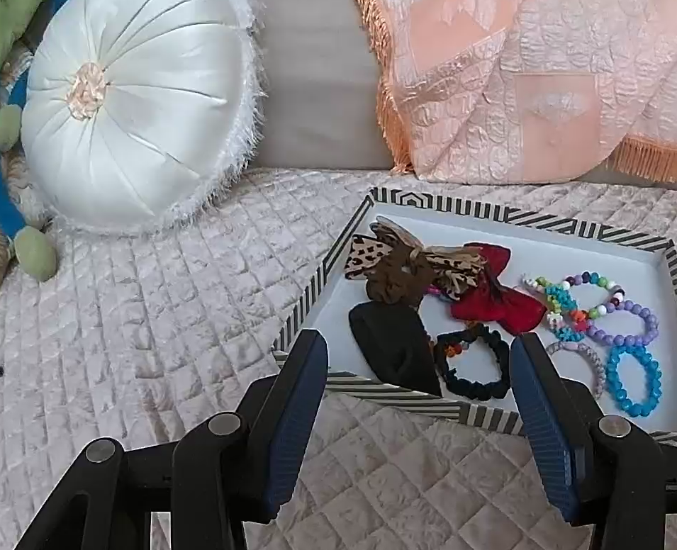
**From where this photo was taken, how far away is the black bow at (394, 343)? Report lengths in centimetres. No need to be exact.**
31 centimetres

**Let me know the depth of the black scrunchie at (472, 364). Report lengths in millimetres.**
330 millimetres

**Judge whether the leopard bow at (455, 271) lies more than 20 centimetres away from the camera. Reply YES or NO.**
YES

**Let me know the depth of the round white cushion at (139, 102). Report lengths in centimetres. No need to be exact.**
45 centimetres

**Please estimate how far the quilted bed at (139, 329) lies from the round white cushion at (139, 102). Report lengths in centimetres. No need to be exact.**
25 centimetres

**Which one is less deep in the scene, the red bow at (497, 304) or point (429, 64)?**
The red bow at (497, 304)

